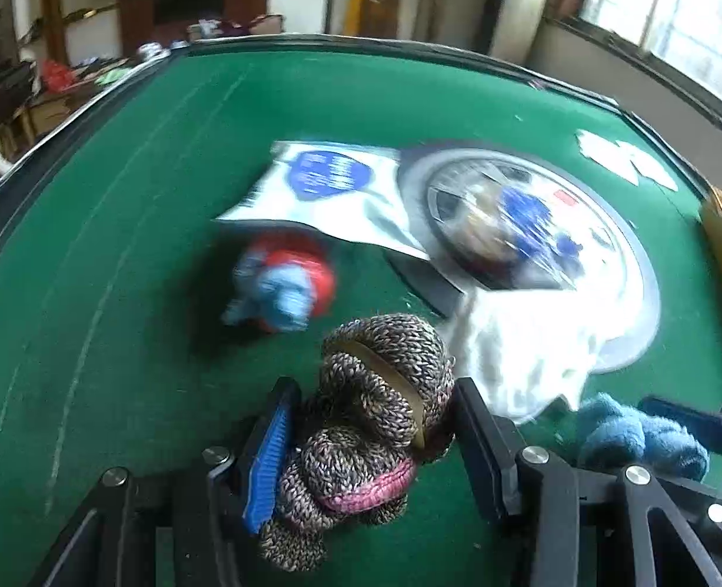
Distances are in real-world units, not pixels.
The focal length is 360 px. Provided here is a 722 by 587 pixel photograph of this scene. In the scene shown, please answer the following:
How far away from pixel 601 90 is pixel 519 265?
5.806 feet

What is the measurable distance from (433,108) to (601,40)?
1.70m

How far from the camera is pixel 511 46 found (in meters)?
1.57

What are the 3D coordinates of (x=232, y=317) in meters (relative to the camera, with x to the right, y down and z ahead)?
(-0.051, 0.009, 0.137)

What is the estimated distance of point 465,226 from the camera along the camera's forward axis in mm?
181

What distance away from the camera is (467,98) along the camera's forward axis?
1.269ft

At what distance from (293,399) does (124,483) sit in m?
0.06

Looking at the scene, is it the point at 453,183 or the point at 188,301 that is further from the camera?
the point at 453,183

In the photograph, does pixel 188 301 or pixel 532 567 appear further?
pixel 188 301

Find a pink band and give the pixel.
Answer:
[373, 490]

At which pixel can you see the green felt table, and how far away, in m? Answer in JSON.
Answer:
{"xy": [86, 305], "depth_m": 0.157}

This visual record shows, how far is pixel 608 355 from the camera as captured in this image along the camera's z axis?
168 mm

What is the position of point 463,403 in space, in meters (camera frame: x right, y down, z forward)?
(0.029, 0.031, 0.098)

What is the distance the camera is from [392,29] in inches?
40.32

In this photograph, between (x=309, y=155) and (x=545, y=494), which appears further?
(x=309, y=155)

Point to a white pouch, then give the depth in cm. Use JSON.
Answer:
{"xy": [321, 193], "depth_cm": 16.9}

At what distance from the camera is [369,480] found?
8.2 cm

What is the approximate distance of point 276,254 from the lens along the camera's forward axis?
14.0 centimetres

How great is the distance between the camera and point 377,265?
193mm

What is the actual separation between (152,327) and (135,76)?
430 mm
